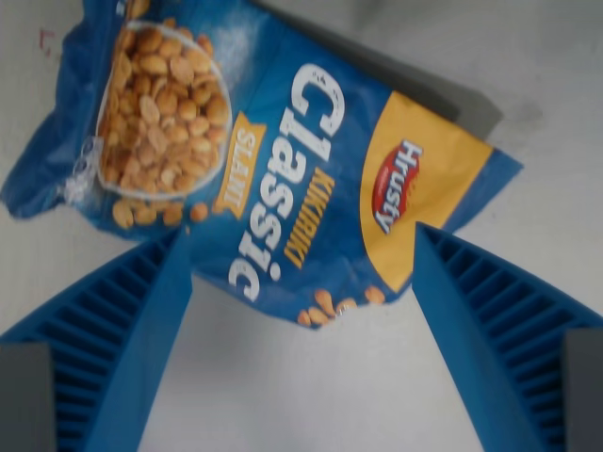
| pale table pixel | (x=311, y=395) |
